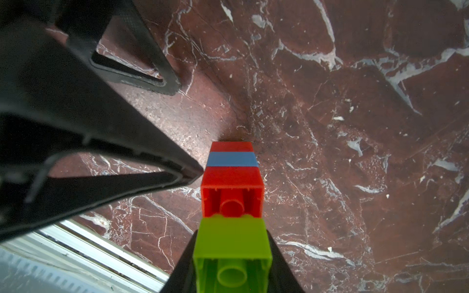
estimated depth of the lime-green lego brick at x=232, y=256	7cm.
